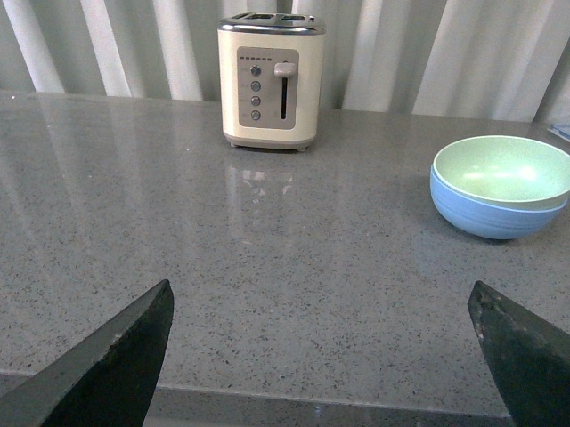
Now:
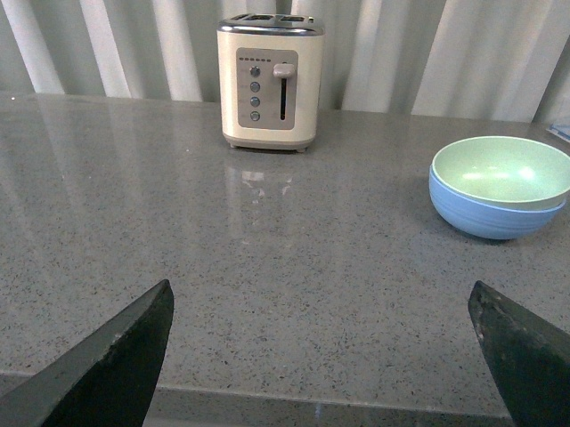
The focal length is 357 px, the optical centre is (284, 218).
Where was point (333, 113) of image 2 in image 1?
[334, 112]
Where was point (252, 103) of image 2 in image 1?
[253, 102]
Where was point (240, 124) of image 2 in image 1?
[241, 124]
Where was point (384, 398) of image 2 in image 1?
[385, 398]
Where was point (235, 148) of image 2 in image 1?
[236, 147]
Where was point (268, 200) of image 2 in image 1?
[269, 199]
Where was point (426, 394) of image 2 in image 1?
[427, 394]
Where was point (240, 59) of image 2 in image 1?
[240, 58]
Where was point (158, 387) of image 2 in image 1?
[159, 387]
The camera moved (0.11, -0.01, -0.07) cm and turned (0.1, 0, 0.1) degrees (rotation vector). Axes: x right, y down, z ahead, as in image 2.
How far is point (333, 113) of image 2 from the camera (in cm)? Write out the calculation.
Match in image 1: (334, 112)
Lens distortion: small
Without the rotation = (334, 112) rotated by (-0.1, 0, -0.1) degrees = (334, 113)
Shift in x = 334 - 333 = 1 px, too small to triangulate
Depth ~ 76.9 cm
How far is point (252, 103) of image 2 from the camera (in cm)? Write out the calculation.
Match in image 1: (253, 102)
Lens distortion: small
Without the rotation = (253, 102) rotated by (-0.1, 0, -0.1) degrees = (253, 103)
Shift in x = 253 - 252 = 1 px, too small to triangulate
Depth ~ 51.0 cm
